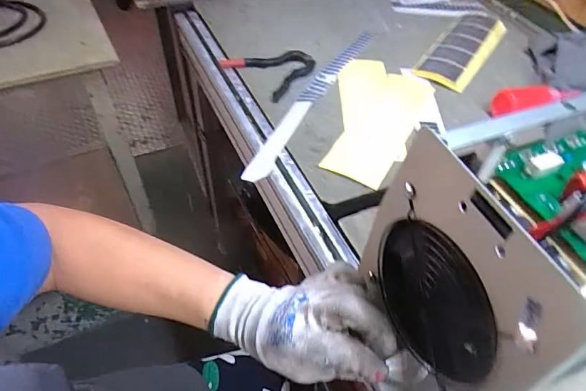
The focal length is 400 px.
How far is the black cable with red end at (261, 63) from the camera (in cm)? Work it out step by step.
Opposite edges: (222, 68), (311, 56)
Physical size ≈ 15.1 cm
Size in the image = √((311 − 222)² + (68 − 56)²) = 90 px
Distance = focal length × physical size / size in the image = 400 × 15.1 / 90 = 67.1 cm
